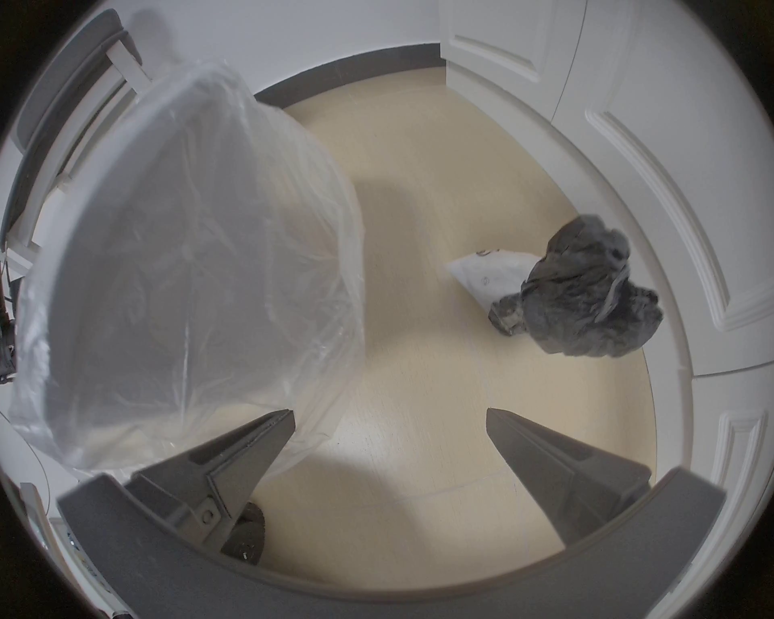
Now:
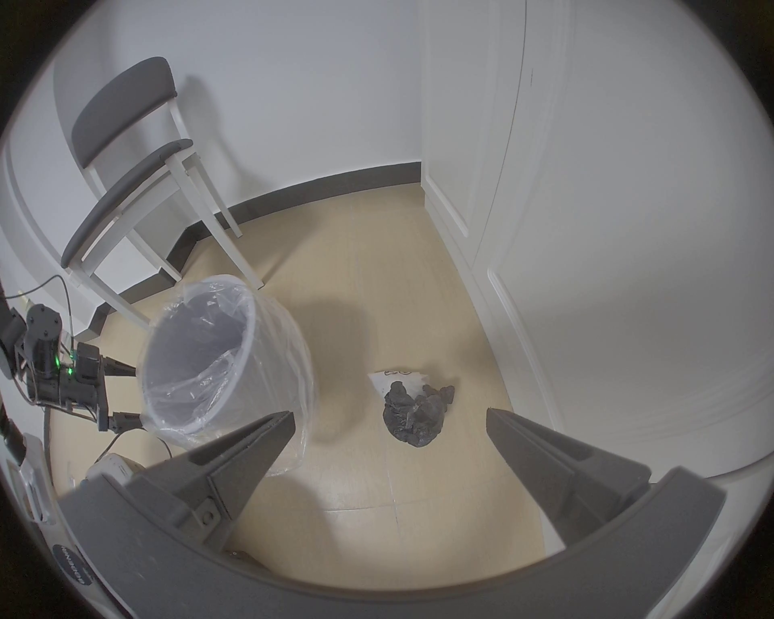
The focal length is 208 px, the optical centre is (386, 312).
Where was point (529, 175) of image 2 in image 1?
out of view
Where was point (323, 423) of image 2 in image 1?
[377, 362]
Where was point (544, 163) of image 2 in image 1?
out of view
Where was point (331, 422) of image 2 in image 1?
[391, 358]
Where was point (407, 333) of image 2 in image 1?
[479, 208]
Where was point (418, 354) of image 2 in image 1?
[504, 234]
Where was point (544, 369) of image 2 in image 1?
[693, 229]
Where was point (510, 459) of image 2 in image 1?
on the gripper
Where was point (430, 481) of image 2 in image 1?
[555, 421]
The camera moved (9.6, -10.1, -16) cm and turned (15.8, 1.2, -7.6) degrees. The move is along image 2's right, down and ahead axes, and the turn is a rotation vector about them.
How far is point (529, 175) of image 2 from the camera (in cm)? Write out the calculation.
In image 1: out of view, so can't triangulate
Estimated depth: about 18.8 cm
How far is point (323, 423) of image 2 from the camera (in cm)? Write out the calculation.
In image 1: (377, 362)
Lens distortion: too large to triangulate
Estimated depth: about 37.2 cm
